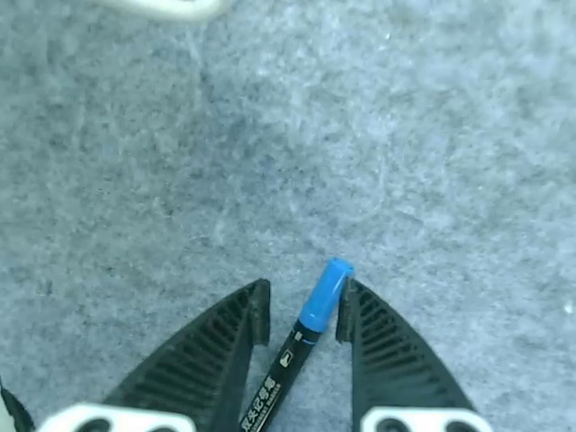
Would you say the blue marker near [322, 289] is behind pixel [439, 362], depth-wise, from the camera's view?
A. No
B. Yes
B.
Please report the distance between the lens and pixel [422, 90].
A. 13 centimeters
B. 4 centimeters
C. 2 centimeters
D. 7 centimeters
A.
Tell me how far into the scene pixel [323, 140] sits, measured from the camera.
A. 7 centimeters
B. 14 centimeters
C. 2 centimeters
D. 3 centimeters
B.
The blue marker near [322, 289] and pixel [323, 140]: distance?
A. 3 centimeters
B. 5 centimeters
C. 1 centimeter
B.
How far away does pixel [441, 413] sit from the point where this was shot?
A. 5 centimeters
B. 21 centimeters
C. 13 centimeters
D. 8 centimeters
D.
